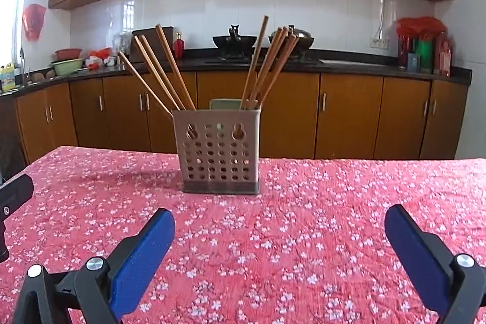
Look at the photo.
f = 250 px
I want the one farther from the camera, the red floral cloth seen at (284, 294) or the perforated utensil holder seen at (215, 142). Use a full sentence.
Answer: Of the red floral cloth seen at (284, 294) and the perforated utensil holder seen at (215, 142), the one with the larger depth is the perforated utensil holder.
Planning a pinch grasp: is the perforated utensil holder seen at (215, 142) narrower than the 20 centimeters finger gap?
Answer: yes
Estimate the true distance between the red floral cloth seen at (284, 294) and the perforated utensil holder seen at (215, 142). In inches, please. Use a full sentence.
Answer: Between the red floral cloth seen at (284, 294) and the perforated utensil holder seen at (215, 142), the distance is 9.4 inches.
